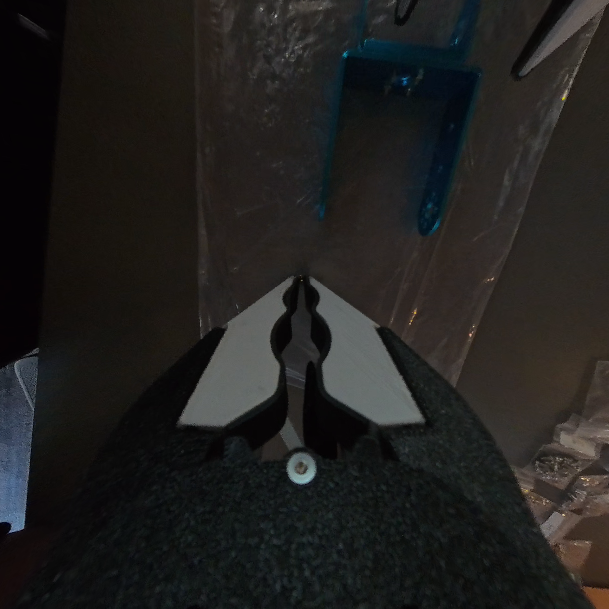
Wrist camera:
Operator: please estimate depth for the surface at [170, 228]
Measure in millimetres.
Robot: 149 millimetres.
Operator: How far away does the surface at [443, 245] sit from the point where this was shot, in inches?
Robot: 5.8 inches.
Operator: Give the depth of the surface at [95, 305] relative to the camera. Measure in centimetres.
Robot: 16.7 centimetres.
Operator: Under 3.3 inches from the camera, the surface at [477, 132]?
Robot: No.
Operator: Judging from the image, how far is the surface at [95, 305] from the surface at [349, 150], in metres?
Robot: 0.182 metres.
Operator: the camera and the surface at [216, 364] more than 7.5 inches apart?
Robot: No.
